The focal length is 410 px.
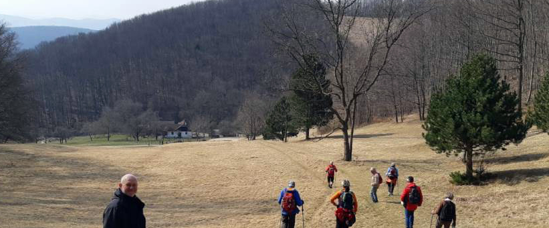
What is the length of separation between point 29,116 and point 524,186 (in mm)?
60124

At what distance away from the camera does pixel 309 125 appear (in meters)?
50.7

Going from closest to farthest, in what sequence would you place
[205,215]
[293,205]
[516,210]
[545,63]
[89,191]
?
1. [293,205]
2. [516,210]
3. [205,215]
4. [89,191]
5. [545,63]

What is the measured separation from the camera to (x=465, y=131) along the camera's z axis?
1879 centimetres

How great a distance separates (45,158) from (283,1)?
77.4 ft

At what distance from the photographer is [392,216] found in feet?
52.2

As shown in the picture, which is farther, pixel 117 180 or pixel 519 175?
pixel 117 180

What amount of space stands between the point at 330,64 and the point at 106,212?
27.6 metres

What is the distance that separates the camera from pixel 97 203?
69.4ft

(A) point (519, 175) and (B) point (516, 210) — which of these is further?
(A) point (519, 175)

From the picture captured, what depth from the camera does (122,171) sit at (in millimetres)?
30536

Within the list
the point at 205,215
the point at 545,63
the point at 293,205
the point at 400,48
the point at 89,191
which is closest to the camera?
the point at 293,205

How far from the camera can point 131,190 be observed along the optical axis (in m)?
5.63

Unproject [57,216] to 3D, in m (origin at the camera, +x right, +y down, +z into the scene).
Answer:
(-9.53, 4.47, 17.78)

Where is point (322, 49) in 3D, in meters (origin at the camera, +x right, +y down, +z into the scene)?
(5.79, -7.79, 50.11)

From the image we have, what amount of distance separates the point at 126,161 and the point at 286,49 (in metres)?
16.6

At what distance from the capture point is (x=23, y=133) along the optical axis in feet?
183

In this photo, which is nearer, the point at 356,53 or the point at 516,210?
the point at 516,210

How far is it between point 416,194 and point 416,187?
30 centimetres

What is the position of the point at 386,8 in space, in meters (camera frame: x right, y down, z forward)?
(8.24, -7.79, 30.88)

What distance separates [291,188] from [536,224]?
7.67 meters

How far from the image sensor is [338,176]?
26229 mm

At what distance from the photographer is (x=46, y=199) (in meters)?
21.0
